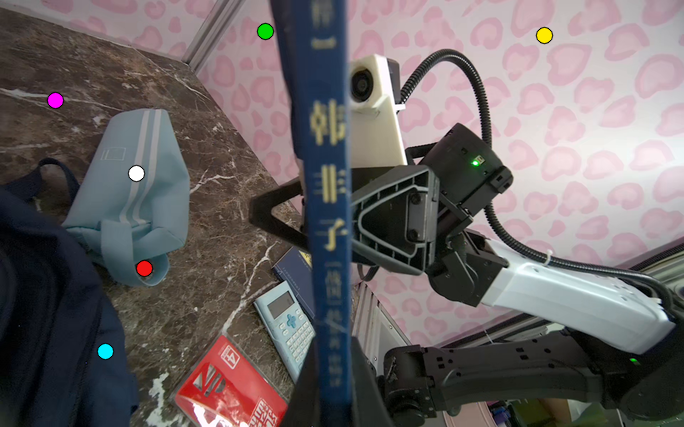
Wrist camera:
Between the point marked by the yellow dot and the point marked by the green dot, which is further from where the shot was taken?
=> Ranking the point marked by the green dot and the point marked by the yellow dot by depth, the farther comes out as the point marked by the green dot.
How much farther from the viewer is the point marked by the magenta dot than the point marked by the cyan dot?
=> The depth of the point marked by the magenta dot exceeds that of the point marked by the cyan dot by 4.5 inches.
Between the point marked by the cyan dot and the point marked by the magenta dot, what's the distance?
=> Between the point marked by the cyan dot and the point marked by the magenta dot, the distance is 12.5 inches.
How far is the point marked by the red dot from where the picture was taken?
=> Seen from the camera, the point marked by the red dot lies at a depth of 11.0 inches.
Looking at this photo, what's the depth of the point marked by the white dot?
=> In this image, the depth of the point marked by the white dot is roughly 10.9 inches.
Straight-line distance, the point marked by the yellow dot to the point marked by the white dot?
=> Taking depth into account, the point marked by the yellow dot and the point marked by the white dot are 28.9 inches apart.
